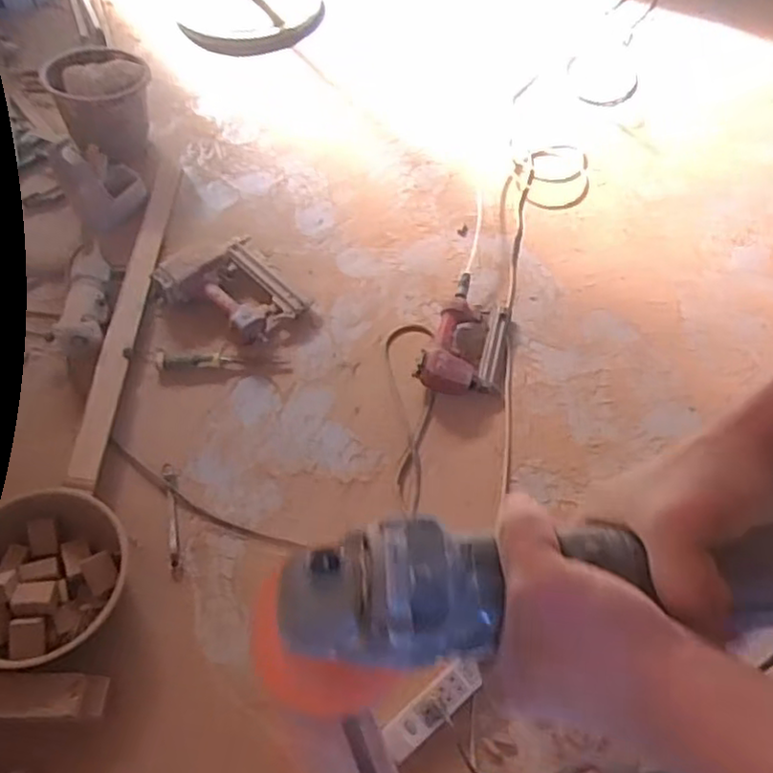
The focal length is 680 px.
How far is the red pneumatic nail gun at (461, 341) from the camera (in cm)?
138.8
